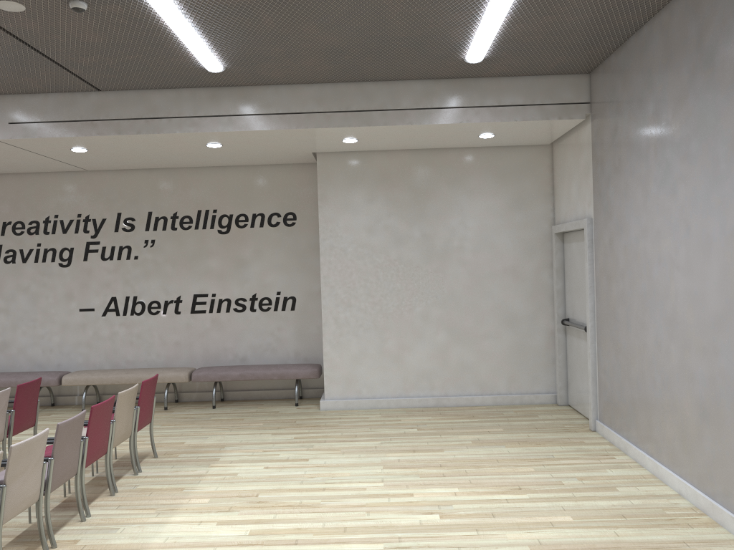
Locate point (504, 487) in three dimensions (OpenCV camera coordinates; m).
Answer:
(1.19, 1.83, 5.48)

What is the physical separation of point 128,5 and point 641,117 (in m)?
4.44

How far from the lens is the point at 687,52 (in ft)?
16.0

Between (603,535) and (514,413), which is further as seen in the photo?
(514,413)

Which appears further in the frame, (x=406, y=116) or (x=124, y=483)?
(x=406, y=116)

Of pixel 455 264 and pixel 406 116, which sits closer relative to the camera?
pixel 406 116

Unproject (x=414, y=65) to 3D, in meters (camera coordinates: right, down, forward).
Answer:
(0.49, -2.17, 6.56)

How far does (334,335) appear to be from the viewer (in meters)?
8.68

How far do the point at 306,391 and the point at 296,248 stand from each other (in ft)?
7.04

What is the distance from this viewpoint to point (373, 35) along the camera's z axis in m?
5.67

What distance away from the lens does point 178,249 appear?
953cm

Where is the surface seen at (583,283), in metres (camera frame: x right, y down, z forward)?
(2.61, 0.09, 7.65)

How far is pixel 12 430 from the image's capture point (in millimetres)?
6219

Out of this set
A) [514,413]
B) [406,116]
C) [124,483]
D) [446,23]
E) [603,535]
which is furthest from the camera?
[514,413]

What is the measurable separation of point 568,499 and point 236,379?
5176 millimetres

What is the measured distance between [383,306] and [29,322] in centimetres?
541

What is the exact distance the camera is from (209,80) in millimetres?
6857

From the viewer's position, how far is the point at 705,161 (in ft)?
15.3

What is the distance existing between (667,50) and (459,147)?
3.62 m

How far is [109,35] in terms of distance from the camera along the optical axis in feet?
17.9

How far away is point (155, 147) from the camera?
7914 mm

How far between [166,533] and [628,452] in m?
4.33

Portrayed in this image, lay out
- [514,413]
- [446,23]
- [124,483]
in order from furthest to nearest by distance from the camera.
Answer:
[514,413] → [124,483] → [446,23]
